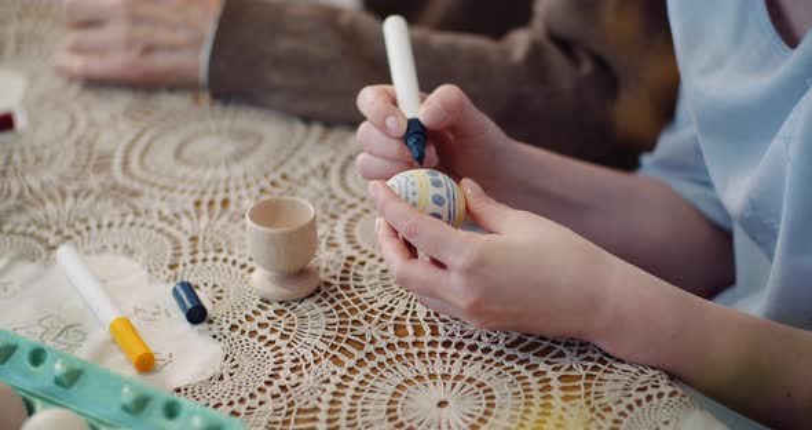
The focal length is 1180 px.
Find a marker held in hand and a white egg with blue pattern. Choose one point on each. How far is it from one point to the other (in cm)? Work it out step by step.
Marker held in hand: pixel (405, 83), depth ≈ 89.5 cm
White egg with blue pattern: pixel (431, 195), depth ≈ 81.2 cm
Offset in the image plane ≈ 8.8 cm
Depth offset = 89.5 - 81.2 = 8.3 cm
Distance = √(offset in the image plane² + depth offset²) = √(8.8² + 8.3²) = 12.1 cm
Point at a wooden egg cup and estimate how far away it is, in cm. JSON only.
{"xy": [282, 248], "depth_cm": 84.8}
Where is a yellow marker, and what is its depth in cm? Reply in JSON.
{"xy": [105, 309], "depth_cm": 85.9}
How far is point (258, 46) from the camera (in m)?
1.11
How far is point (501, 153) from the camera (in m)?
0.94
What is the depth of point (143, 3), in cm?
118.7
